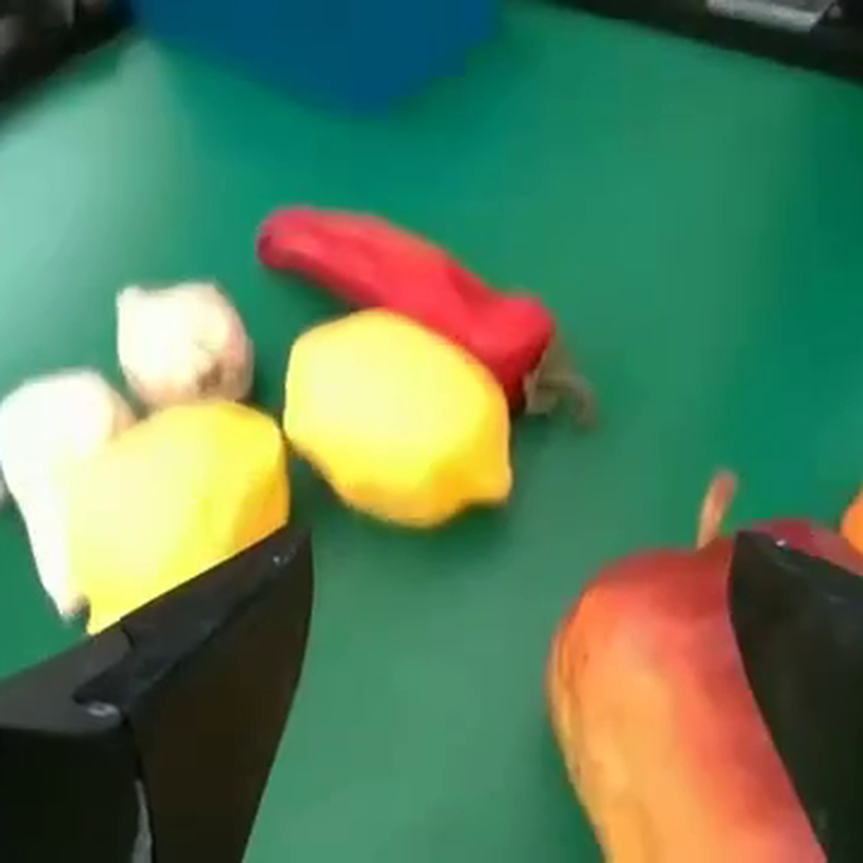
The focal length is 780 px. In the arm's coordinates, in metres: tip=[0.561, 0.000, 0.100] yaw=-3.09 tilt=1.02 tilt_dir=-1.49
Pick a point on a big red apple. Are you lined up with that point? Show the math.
Big red apple: pixel (667, 708)
Going straight down, the gripper lands at: (494, 776)
Gap right in the image ≈ 0.029 m
Gap up in the image ≈ -0.007 m, ignoring height (the point only appears above the landing spot because of the viewpoint)
Image right, in the arm's axes = (cos(yaw), sin(yaw)) = (cos(-3.09), sin(-3.09)) = (-0.999, -0.052)
Image up, in the arm's axes = (-sin(yaw), cos(yaw)) = (0.052, -0.999)
Move = gap right × image right + gap up × image up = 0.029 × (-0.999, -0.052) + (-0.007) × (0.052, -0.999) = (-0.029, 0.005) m
Target = tip + move = (0.561, 0.000) + (-0.029, 0.005) = (0.532, 0.005) m
Distance to move = √((-0.029)² + 0.005²) = 0.029 m
Lined up (within 0.02 m)? 0.029 ≥ 0.02, so no
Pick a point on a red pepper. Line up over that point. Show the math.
Red pepper: pixel (403, 276)
Going straight down, the gripper lands at: (494, 776)
Gap right in the image ≈ -0.023 m
Gap up in the image ≈ 0.141 m
Image right, in the arm's axes = (cos(yaw), sin(yaw)) = (cos(-3.09), sin(-3.09)) = (-0.999, -0.052)
Image up, in the arm's axes = (-sin(yaw), cos(yaw)) = (0.052, -0.999)
Move = gap right × image right + gap up × image up = -0.023 × (-0.999, -0.052) + 0.141 × (0.052, -0.999) = (0.030, -0.140) m
Target = tip + move = (0.561, 0.000) + (0.030, -0.140) = (0.591, -0.140) m
Distance to move = √(0.030² + (-0.140)²) = 0.143 m
Lined up to begin with (within 0.02 m)? 0.143 ≥ 0.02, so no
